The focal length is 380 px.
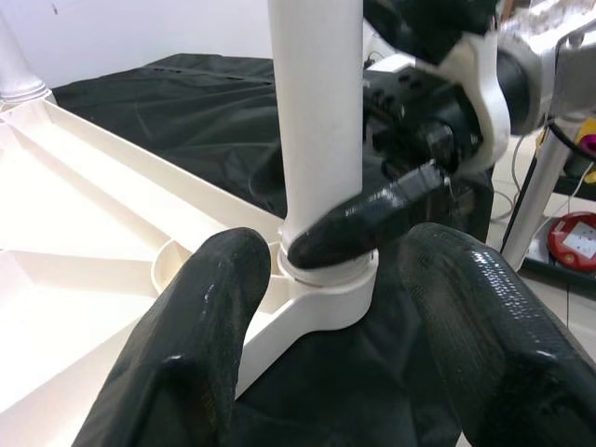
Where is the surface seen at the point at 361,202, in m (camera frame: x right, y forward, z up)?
(0.023, 0.148, 0.008)

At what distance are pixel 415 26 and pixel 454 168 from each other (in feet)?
0.20

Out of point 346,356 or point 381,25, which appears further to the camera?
point 346,356

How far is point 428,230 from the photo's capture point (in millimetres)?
91

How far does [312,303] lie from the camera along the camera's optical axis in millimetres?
173

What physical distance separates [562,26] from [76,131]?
0.37m

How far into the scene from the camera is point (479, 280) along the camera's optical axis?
0.07m

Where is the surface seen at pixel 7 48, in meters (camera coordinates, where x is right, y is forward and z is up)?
(-0.293, 0.369, 0.174)

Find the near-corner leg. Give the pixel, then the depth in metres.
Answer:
[317,111], 0.140 metres

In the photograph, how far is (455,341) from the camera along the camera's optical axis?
0.07m

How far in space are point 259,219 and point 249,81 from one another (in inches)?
13.45

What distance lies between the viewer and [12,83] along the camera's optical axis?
0.37 metres

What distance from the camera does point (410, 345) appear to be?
0.17 metres

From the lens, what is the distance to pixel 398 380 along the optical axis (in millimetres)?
162

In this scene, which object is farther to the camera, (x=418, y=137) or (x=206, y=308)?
(x=418, y=137)

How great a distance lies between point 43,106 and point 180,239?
0.930 feet

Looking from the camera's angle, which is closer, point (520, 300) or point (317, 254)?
point (520, 300)

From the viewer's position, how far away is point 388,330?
0.598ft
